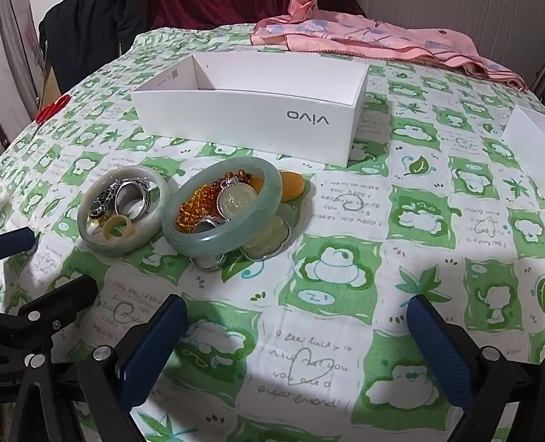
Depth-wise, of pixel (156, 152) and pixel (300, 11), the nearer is pixel (156, 152).
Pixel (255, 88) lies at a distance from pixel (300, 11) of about 14 inches.
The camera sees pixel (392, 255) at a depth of 5 inches.
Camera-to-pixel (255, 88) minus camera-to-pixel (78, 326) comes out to 5 inches.
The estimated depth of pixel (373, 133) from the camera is 8 inches.
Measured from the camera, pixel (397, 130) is 8 inches away.
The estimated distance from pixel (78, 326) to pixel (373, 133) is 10 inches.
